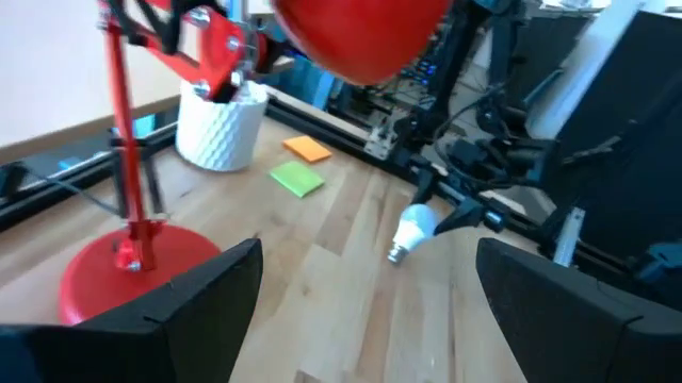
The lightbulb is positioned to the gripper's right.
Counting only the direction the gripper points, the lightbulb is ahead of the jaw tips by 14.3 inches.
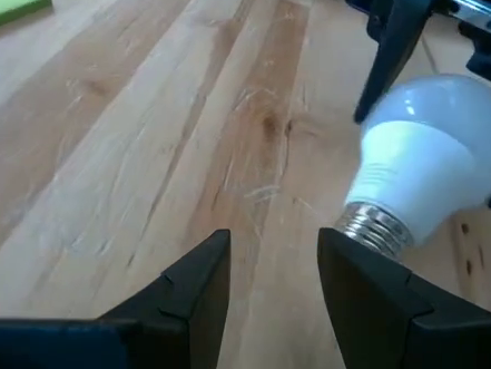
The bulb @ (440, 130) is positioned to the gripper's right.
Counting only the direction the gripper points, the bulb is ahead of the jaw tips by 1.1 inches.
